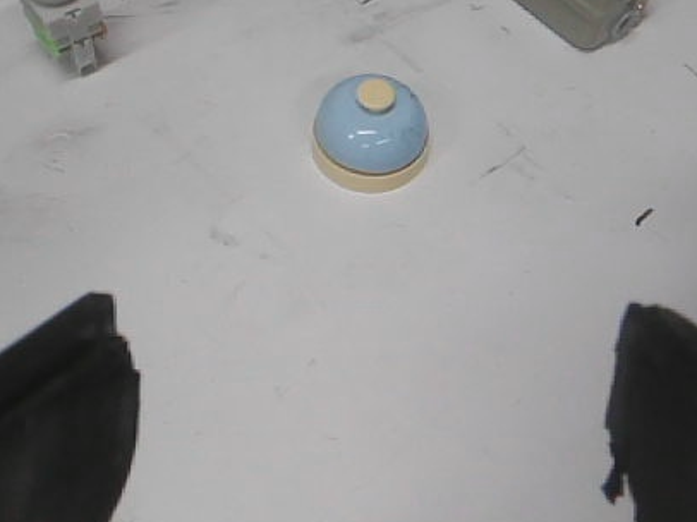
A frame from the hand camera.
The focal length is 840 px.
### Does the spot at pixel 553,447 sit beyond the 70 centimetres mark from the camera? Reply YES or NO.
NO

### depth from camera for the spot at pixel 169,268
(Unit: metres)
~0.406 metres

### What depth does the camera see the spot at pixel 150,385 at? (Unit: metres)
~0.377 metres

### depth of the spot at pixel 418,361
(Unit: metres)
~0.387 metres

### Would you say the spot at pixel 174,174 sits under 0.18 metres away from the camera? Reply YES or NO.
NO

